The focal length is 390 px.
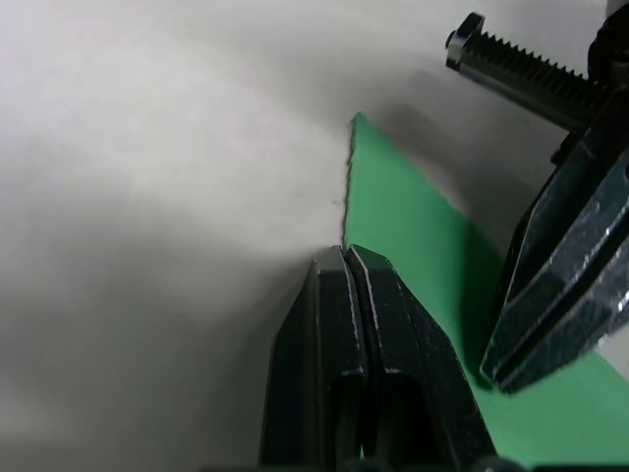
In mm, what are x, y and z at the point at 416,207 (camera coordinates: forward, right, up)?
(110, 29, 8)

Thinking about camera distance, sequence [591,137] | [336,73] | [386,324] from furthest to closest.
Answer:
[336,73], [591,137], [386,324]

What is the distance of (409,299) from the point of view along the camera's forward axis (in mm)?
72

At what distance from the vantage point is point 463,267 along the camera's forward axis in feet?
0.34

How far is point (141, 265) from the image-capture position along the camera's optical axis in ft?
0.30

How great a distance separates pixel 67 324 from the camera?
0.08 meters

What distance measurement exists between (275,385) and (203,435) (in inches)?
1.22

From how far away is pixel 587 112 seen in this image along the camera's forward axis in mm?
95

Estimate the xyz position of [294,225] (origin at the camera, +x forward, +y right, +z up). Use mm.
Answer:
(105, -6, 3)

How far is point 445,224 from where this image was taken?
0.11 meters

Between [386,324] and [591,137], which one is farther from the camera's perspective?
[591,137]

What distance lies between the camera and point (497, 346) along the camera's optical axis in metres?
0.09

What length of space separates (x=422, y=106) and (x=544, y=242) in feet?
0.24

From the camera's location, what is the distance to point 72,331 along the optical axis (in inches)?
3.30

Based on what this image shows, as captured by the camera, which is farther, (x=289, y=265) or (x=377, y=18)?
(x=377, y=18)

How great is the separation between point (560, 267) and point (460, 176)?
2.05 inches

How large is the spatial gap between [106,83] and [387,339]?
0.11 m

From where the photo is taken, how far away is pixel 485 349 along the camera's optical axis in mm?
91

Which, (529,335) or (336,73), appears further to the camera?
(336,73)

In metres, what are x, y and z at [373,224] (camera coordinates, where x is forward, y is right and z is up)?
(0.103, 0.016, 0.003)

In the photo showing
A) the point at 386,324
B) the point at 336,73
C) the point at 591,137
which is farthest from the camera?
the point at 336,73

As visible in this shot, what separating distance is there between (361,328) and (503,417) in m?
0.05

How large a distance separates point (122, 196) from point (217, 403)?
5.7 cm
